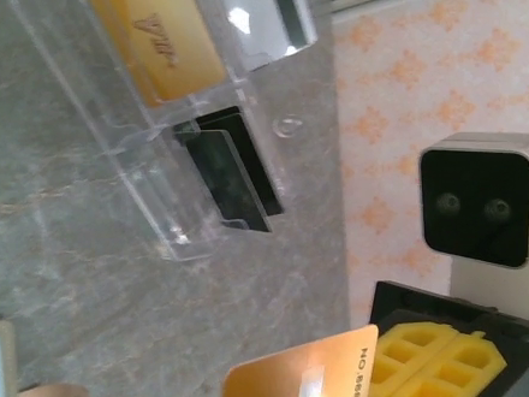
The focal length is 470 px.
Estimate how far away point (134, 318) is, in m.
0.33
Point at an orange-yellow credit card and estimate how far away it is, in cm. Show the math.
Position in the image: (147, 10)
Edge pixels: (113, 41), (196, 5)
Size in the image = √((196 - 113)² + (41 - 5)²) = 90 px
Real size ≈ 5.6 cm
Distance from the camera = focal length × real size / size in the image = 470 × 5.6 / 90 = 29.2 cm
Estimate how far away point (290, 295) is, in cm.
54.1
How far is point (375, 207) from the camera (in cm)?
73.4
